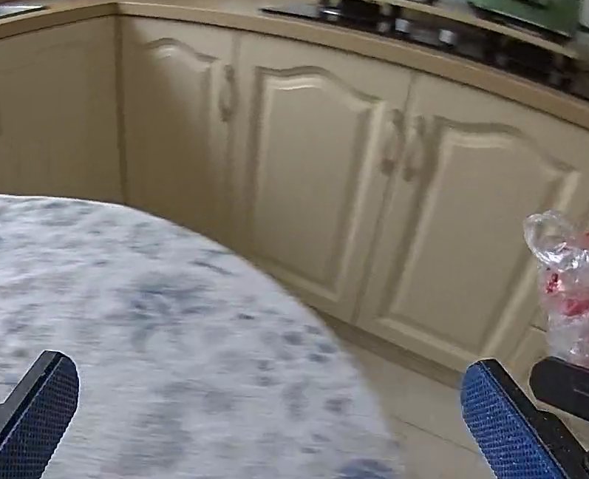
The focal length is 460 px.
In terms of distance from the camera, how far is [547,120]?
29.80 inches

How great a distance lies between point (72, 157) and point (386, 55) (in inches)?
31.99

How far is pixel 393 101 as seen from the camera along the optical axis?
885 millimetres

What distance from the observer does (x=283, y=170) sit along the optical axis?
109.1 centimetres

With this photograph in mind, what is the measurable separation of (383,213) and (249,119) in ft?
1.244

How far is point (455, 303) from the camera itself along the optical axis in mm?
1055

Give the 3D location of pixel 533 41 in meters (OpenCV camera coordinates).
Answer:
(0.492, -0.391, 0.789)

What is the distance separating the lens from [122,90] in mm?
1179

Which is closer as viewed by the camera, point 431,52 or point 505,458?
point 505,458

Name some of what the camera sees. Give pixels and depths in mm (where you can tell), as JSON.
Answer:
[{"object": "cream cabinets", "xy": [340, 185], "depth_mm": 1043}, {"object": "round table", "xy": [29, 347]}]

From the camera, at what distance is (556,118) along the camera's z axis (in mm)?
746

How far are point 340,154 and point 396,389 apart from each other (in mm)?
612

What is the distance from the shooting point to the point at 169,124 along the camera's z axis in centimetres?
117.8

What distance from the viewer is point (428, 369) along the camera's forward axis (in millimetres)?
1196

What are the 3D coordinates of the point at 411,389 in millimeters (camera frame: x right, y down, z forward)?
(307, 392, 1140)

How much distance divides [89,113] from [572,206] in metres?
1.154

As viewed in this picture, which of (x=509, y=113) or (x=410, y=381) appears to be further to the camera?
(x=410, y=381)

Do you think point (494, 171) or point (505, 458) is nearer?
point (505, 458)
